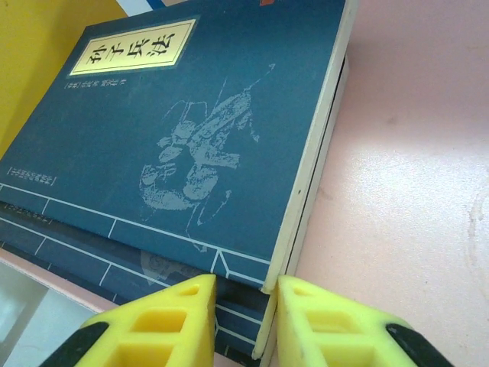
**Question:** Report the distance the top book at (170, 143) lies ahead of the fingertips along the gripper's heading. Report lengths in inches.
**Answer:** Approximately 1.8 in.

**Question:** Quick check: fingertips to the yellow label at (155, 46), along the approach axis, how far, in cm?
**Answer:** Around 10.6 cm forward.

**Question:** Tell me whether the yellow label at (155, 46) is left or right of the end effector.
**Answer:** left

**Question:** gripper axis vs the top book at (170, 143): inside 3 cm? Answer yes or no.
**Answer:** no

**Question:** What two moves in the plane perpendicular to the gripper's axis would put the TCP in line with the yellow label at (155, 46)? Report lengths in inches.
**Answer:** Move the gripper 1.9 in left and 2.6 in up.

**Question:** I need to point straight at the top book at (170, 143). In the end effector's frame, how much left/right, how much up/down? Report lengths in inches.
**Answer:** To center the top book at (170, 143) on the tool axis, the gripper moves 1.2 in left and 1.3 in up.

